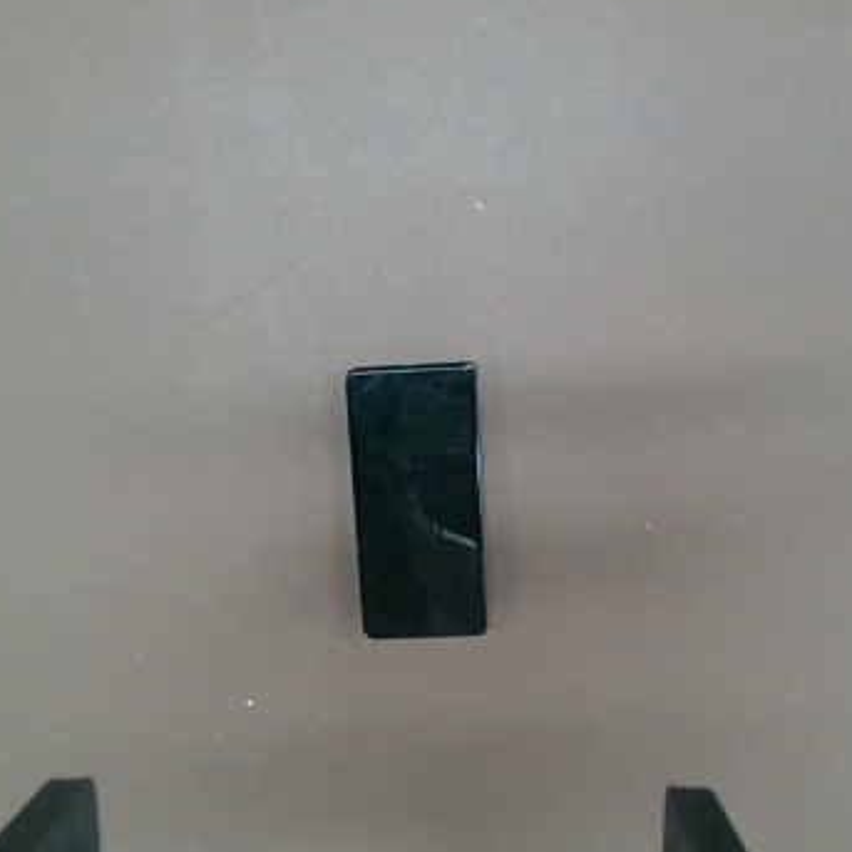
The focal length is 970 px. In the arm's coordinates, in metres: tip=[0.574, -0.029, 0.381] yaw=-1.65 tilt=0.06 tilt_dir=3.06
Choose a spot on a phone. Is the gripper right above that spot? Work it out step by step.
Phone: at (411, 416)
Where the gripper would land: (427, 445)
Gap right in the image ≈ -0.008 m
Gap up in the image ≈ 0.016 m
Image right, in the arm's axes = (cos(yaw), sin(yaw)) = (cos(-1.65), sin(-1.65)) = (-0.079, -0.997)
Image up, in the arm's axes = (-sin(yaw), cos(yaw)) = (0.997, -0.079)
Move = gap right × image right + gap up × image up = -0.008 × (-0.079, -0.997) + 0.016 × (0.997, -0.079) = (0.017, 0.007) m
Goal = tip + move = (0.574, -0.029) + (0.017, 0.007) = (0.591, -0.022) m
Distance to move = √(0.017² + 0.007²) = 0.018 m
Lined up (within 0.02 m)? 0.018 < 0.02, so yes
